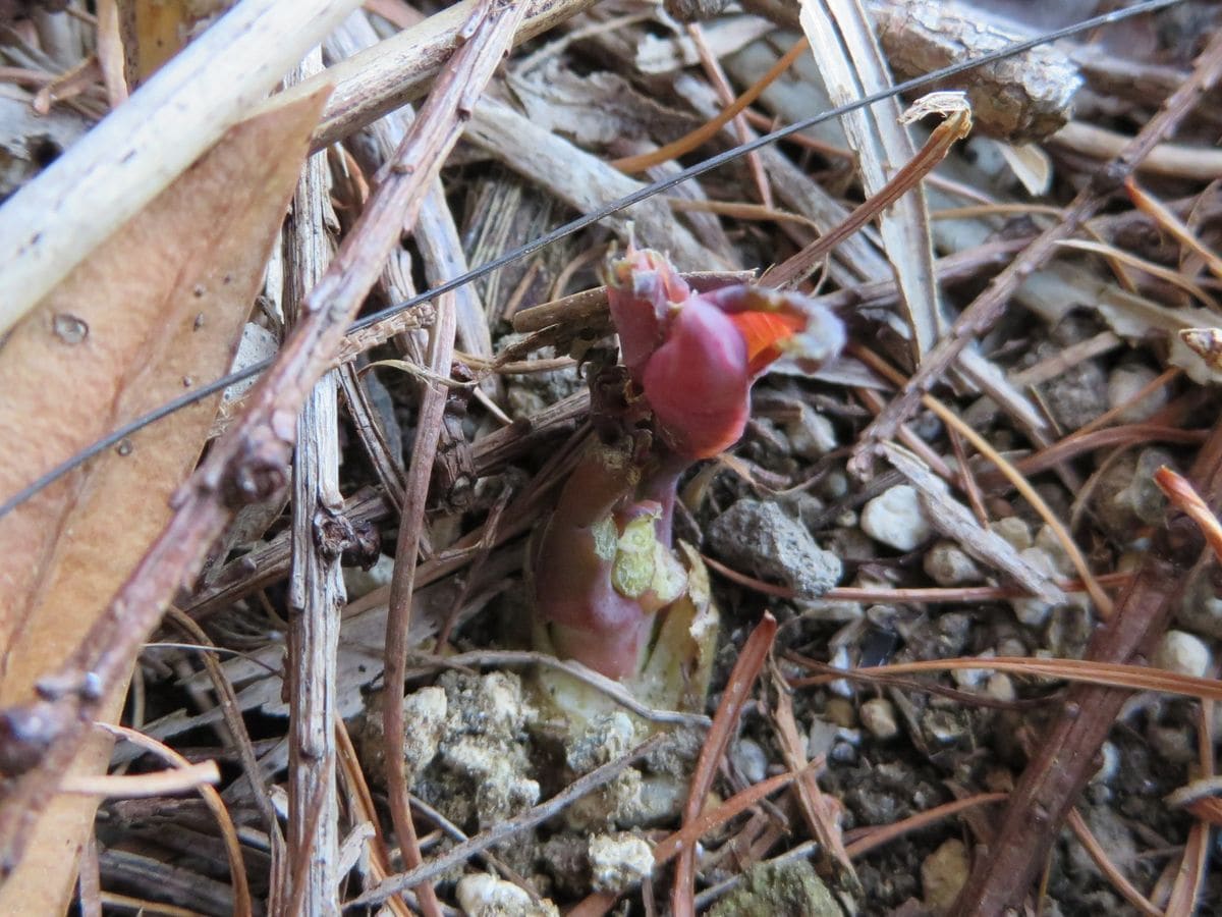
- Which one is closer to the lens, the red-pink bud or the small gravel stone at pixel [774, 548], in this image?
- It looks like the red-pink bud is nearer.
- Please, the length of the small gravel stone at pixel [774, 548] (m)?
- 0.012 metres.
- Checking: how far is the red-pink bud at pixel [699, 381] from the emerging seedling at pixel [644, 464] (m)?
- It's about 0.017 metres.
